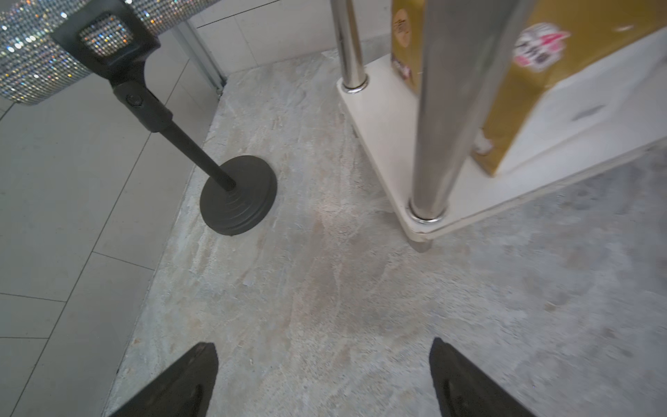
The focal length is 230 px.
What's the camera depth reading for the point at x=526, y=359? -> 17.4 centimetres
Which is nearest the camera out of the point at x=594, y=372 and the point at x=56, y=358? -> The point at x=594, y=372
Tell me which of the point at x=135, y=307 and the point at x=408, y=262 is more distant from the lens. -> The point at x=135, y=307
Distance between the point at x=340, y=94 and the point at x=56, y=358 please -> 42.5 centimetres
Say how far the point at x=328, y=214 is from the point at x=526, y=359. -> 20.4 centimetres
How far does the point at x=340, y=94 lie from the point of view of this shot? -> 25.9 centimetres
Give the depth of the point at x=328, y=214 relative to the camera. -> 27.1 centimetres
Find the real distance, not the image one, between the point at x=594, y=372 and the point at x=408, y=262. -> 13.8 centimetres
